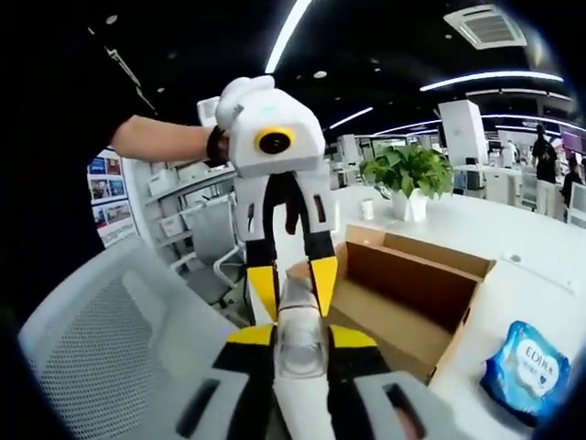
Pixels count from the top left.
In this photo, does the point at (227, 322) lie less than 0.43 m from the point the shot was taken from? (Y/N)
Y
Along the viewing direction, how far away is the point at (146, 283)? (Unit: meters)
around 0.19 m
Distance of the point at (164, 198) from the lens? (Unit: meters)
around 2.14 m
